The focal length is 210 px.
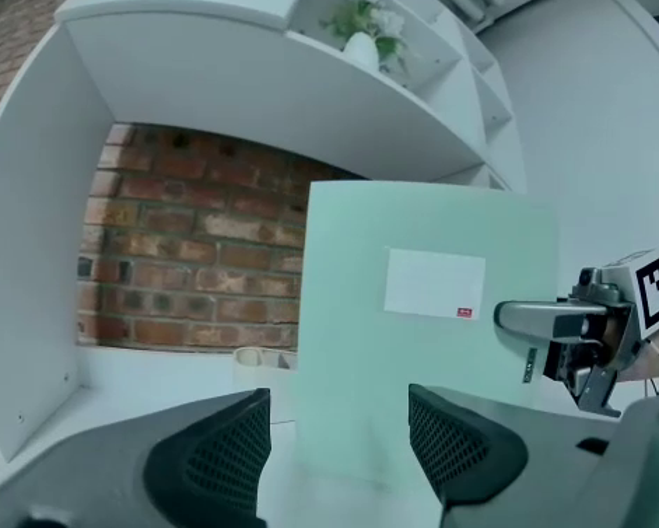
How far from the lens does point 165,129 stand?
0.37 meters

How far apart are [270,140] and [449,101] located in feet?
1.41

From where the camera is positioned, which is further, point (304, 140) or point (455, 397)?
point (304, 140)

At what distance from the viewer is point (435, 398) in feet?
0.23

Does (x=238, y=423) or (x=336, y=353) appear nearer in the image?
(x=238, y=423)

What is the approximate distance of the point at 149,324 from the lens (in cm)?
34.9

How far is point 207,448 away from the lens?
0.04m

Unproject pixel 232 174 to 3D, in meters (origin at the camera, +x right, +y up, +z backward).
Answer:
(-0.211, 0.200, -0.433)

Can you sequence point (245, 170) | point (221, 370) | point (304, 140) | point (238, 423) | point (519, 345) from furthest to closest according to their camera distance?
point (245, 170) > point (304, 140) > point (221, 370) > point (519, 345) > point (238, 423)

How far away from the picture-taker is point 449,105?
0.41 meters

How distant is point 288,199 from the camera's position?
487 millimetres

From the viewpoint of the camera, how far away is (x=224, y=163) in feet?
1.39

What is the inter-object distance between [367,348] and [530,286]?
15.5 cm

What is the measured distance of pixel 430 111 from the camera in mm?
269

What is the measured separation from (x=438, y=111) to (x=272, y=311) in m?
0.64

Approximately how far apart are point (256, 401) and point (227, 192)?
454 millimetres

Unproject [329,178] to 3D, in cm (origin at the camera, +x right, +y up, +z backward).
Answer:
(-0.1, 22.2, -53.5)

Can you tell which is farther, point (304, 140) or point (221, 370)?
point (304, 140)

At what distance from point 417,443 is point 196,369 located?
391 millimetres

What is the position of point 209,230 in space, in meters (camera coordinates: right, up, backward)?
(-0.251, 0.074, -0.412)

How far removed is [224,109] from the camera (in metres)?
0.30

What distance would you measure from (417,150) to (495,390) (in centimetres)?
40.1

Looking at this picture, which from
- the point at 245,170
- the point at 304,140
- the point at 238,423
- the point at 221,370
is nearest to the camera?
the point at 238,423
